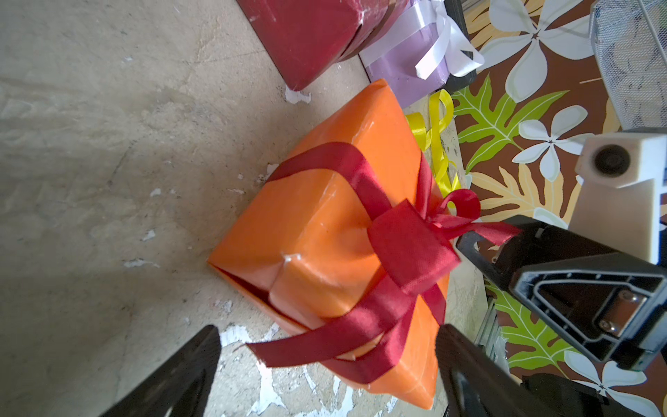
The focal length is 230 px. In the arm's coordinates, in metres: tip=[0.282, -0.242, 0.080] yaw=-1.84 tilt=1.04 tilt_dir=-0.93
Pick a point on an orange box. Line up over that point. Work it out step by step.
Orange box: pixel (295, 248)
Spot straight below the gripper: (332, 338)
Offset right in the image ~ -0.023 m
Offset up in the image ~ 0.032 m
Image right, in the arm's axes = (cos(yaw), sin(yaw)) = (cos(-1.84), sin(-1.84)) = (-0.266, -0.964)
Image up, in the arm's axes = (-sin(yaw), cos(yaw)) = (0.964, -0.266)
Move = offset right * image right + offset up * image up = -0.023 * (-0.266, -0.964) + 0.032 * (0.964, -0.266) = (0.037, 0.014) m
Target = tip + move = (0.282, -0.242) + (0.037, 0.014) = (0.319, -0.228) m
Length of the move = sqrt(0.037**2 + 0.014**2) = 0.040 m
Lined up before moving (within 0.02 m)? 0.040 >= 0.02, so no
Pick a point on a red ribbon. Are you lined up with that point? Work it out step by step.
Red ribbon: pixel (418, 251)
Spot straight below the gripper: (332, 338)
Offset right in the image ~ 0.018 m
Offset up in the image ~ 0.032 m
Image right, in the arm's axes = (cos(yaw), sin(yaw)) = (cos(-1.84), sin(-1.84)) = (-0.266, -0.964)
Image up, in the arm's axes = (-sin(yaw), cos(yaw)) = (0.964, -0.266)
Move = offset right * image right + offset up * image up = 0.018 * (-0.266, -0.964) + 0.032 * (0.964, -0.266) = (0.026, -0.026) m
Target = tip + move = (0.282, -0.242) + (0.026, -0.026) = (0.308, -0.268) m
Length of the move = sqrt(0.026**2 + (-0.026)**2) = 0.037 m
Lined up (within 0.02 m)? 0.037 >= 0.02, so no
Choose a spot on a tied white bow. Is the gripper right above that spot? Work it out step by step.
Tied white bow: pixel (399, 33)
Spot straight below the gripper: (332, 338)
Offset right in the image ~ 0.112 m
Offset up in the image ~ 0.256 m
Image right, in the arm's axes = (cos(yaw), sin(yaw)) = (cos(-1.84), sin(-1.84)) = (-0.266, -0.964)
Image up, in the arm's axes = (-sin(yaw), cos(yaw)) = (0.964, -0.266)
Move = offset right * image right + offset up * image up = 0.112 * (-0.266, -0.964) + 0.256 * (0.964, -0.266) = (0.217, -0.176) m
Target = tip + move = (0.282, -0.242) + (0.217, -0.176) = (0.499, -0.418) m
Length of the move = sqrt(0.217**2 + (-0.176)**2) = 0.279 m
Lined up (within 0.02 m)? 0.279 >= 0.02, so no
